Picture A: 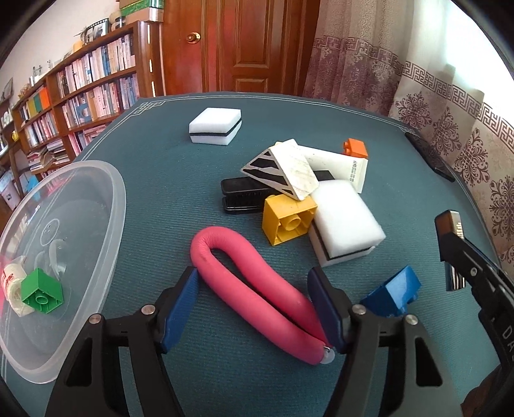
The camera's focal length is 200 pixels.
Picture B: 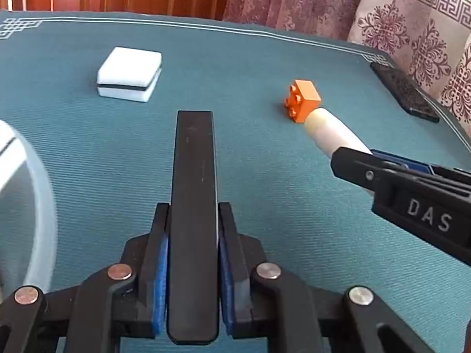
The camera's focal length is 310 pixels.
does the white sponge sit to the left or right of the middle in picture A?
right
